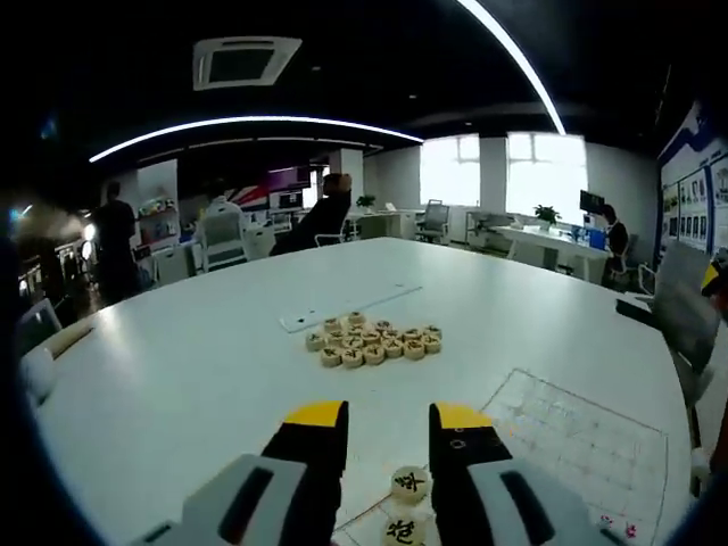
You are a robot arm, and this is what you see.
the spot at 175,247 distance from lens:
7 feet
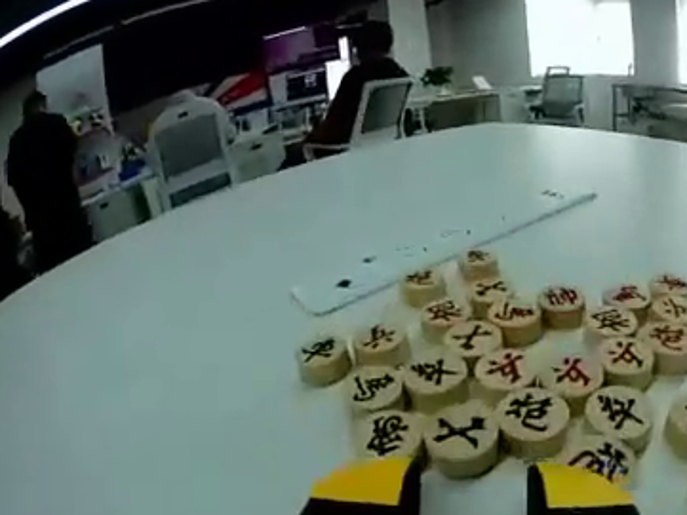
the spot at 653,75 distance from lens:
10 feet
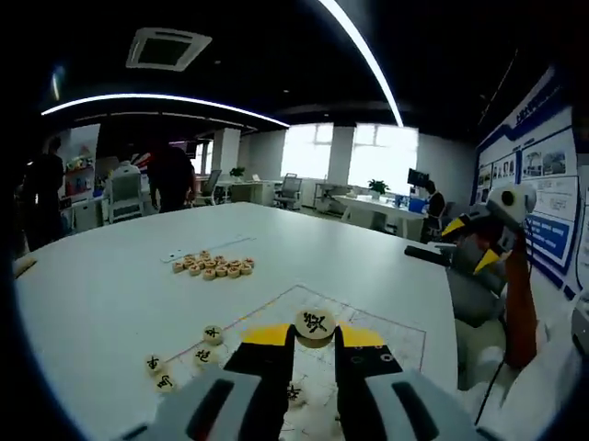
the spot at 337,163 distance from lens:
16 feet
